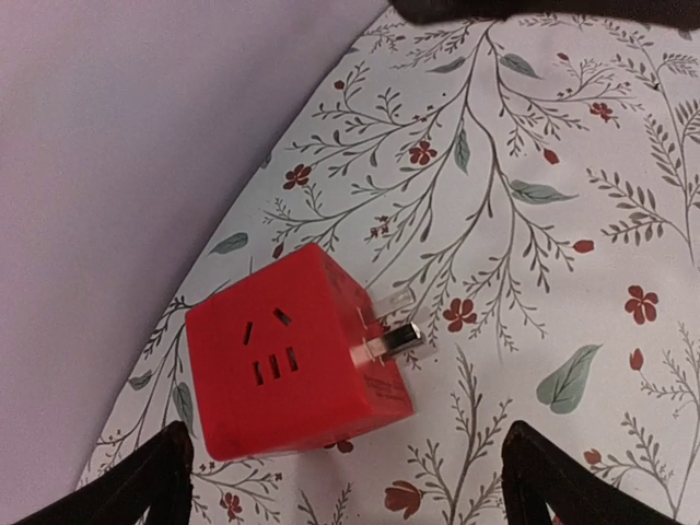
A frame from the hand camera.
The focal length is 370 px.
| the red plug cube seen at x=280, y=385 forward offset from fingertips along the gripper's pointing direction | 1.7 centimeters |
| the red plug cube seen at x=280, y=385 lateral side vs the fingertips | left |
